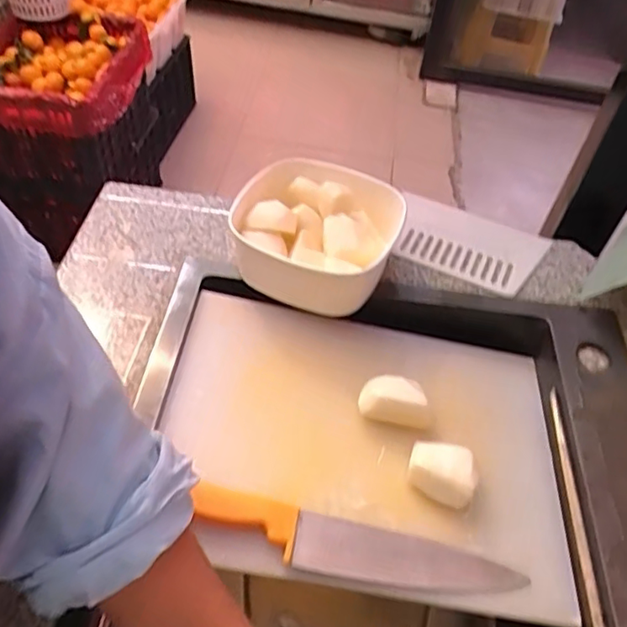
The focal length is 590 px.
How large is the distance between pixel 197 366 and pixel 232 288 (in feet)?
0.305

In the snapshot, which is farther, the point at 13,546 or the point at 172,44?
the point at 172,44

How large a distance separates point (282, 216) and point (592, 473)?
0.361 m

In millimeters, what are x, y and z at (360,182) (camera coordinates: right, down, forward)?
(48, -131, 591)

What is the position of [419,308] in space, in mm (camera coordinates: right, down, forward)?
(107, -5, 593)

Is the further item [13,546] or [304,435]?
[304,435]

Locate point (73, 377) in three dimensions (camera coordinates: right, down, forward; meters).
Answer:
(-0.122, 0.033, 0.299)

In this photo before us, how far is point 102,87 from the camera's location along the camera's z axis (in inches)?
48.56

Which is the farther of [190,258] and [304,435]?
[190,258]

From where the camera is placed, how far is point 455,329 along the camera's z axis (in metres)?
0.599

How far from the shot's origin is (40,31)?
1394 millimetres

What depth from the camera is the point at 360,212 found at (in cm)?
60.8

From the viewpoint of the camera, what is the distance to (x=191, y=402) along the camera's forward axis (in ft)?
1.770

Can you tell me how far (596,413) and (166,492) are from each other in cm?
37.7

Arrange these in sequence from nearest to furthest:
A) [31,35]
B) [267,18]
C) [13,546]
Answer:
1. [13,546]
2. [31,35]
3. [267,18]

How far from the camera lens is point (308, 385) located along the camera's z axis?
1.773 feet

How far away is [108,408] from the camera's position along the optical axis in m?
0.313

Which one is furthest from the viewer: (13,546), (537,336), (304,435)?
(537,336)

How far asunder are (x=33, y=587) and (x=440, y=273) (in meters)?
0.456

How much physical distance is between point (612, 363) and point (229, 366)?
0.361 m

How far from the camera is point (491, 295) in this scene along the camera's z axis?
1.983 feet

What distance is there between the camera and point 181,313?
22.91 inches

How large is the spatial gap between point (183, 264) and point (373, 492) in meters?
0.294
